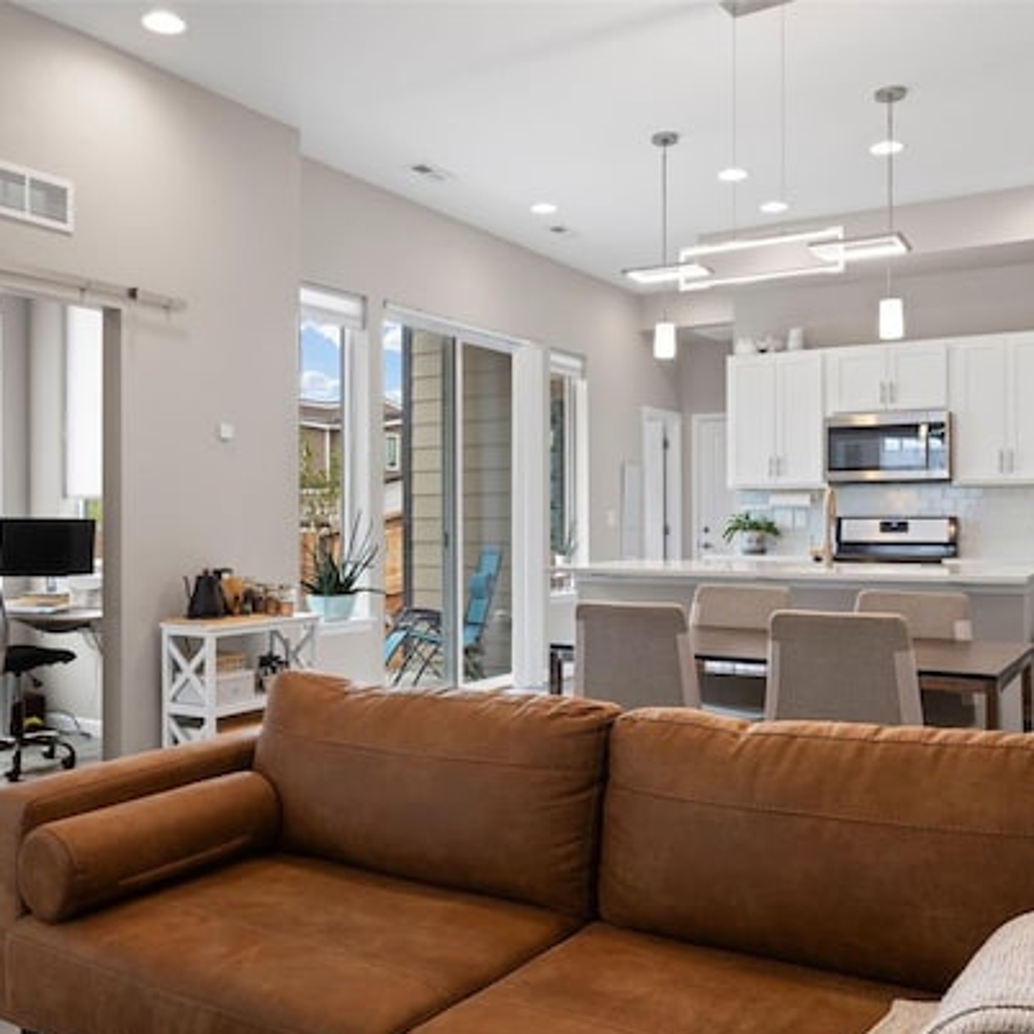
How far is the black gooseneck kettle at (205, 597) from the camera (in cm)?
468.4
